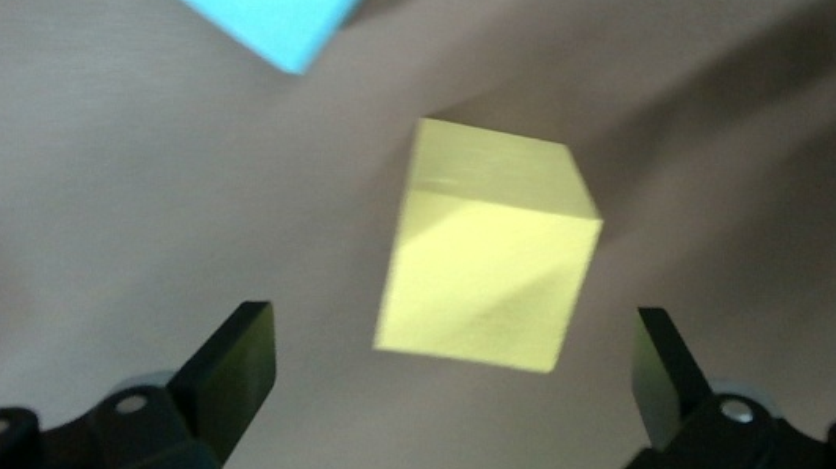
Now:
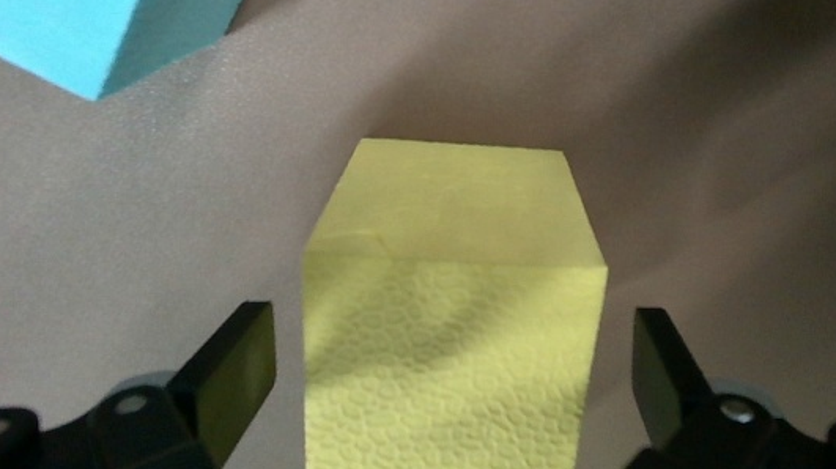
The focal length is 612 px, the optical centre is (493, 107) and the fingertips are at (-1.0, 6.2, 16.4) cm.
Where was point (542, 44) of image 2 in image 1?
[566, 68]
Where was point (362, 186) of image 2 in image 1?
[437, 151]
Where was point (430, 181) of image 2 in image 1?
[480, 154]
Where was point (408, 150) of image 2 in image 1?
[460, 130]
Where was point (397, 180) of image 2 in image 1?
[458, 150]
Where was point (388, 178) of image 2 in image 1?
[452, 148]
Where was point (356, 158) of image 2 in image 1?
[427, 131]
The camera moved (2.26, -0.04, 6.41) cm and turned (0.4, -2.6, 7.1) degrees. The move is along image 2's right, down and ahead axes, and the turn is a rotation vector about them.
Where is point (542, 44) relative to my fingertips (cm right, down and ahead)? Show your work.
Match in image 1: (566, 68)
Lens distortion: small
Corrected for the turn = (566, 68) rotated by (-0.4, 2.6, -7.1) degrees = (589, 62)
Shift in x = 589 - 542 = 47 px
Pixels from centre = 589 - 493 = 96 px
Depth = (focal length × move right - pixels from centre × move ahead) / shift = (612 × 2.26 - 96 × 6.41) / 47 = (1383.12 - 615.36) / 47 = 767.76 / 47 = 16.3 cm
Right of the camera = (x - centre x) × depth / focal length = (542 - 493) × 16.3 / 612 = 1.3 cm
Down from the camera = (y - centre y) × depth / focal length = (44 - 107) × 16.3 / 612 = -1.7 cm
From the fingertips = (right, down, depth) - fingertips = (1.3, -1.7, 16.3) - (-1.0, 6.2, 16.4) = (2.3, -7.9, -0.1) cm
Between the fingers? no
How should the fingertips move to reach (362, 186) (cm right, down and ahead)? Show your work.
Match in image 1: (437, 151)
Lens distortion: small
Corrected for the turn = (437, 151) rotated by (-0.4, 2.6, -7.1) degrees = (471, 160)
Shift in x = 471 - 362 = 109 px
Pixels from centre = 471 - 493 = -22 px
Depth = (focal length × move right - pixels from centre × move ahead) / shift = (612 × 2.26 - (-22) × 6.41) / 109 = (1383.12 - (-141.02)) / 109 = 1524.14 / 109 = 14.0 cm
Right of the camera = (x - centre x) × depth / focal length = (362 - 493) × 14.0 / 612 = -3.0 cm
Down from the camera = (y - centre y) × depth / focal length = (186 - 107) × 14.0 / 612 = 1.8 cm
From the fingertips = (right, down, depth) - fingertips = (-3.0, 1.8, 14.0) - (-1.0, 6.2, 16.4) = (-2.0, -4.4, -2.4) cm
Between the fingers? no
